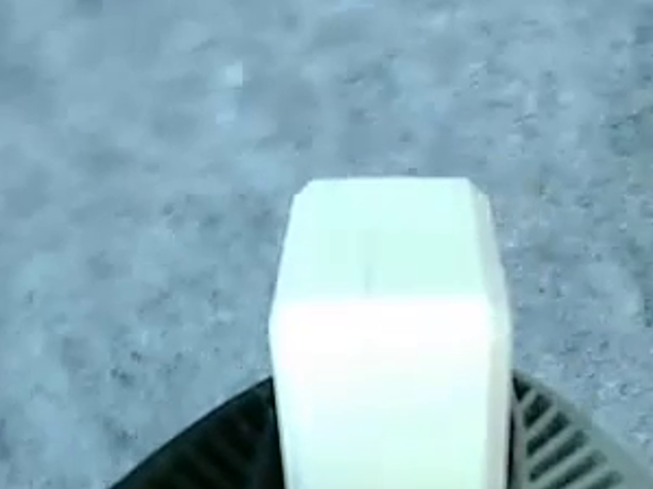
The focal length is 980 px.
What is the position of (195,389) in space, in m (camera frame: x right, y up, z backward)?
(-0.023, -0.026, -0.177)

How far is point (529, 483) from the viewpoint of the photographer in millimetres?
103

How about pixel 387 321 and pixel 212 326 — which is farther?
pixel 212 326

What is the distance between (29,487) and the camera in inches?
7.13

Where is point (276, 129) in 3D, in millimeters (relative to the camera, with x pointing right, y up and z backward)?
(-8, 18, -156)

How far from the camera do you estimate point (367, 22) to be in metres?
0.150

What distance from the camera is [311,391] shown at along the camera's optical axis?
10.6 cm

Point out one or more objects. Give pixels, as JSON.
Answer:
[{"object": "white block", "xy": [387, 396]}]

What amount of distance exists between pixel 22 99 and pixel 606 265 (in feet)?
0.339

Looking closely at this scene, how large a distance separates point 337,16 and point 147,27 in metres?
0.028

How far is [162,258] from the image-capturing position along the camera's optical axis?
16.4 centimetres

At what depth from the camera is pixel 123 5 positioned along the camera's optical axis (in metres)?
0.143

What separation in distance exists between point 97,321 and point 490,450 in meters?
0.084

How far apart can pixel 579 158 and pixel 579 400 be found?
53 mm

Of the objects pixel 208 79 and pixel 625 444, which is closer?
pixel 208 79

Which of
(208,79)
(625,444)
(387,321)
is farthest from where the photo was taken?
(625,444)

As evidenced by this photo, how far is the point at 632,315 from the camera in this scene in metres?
0.185

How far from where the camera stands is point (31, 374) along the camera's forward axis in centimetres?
17.0
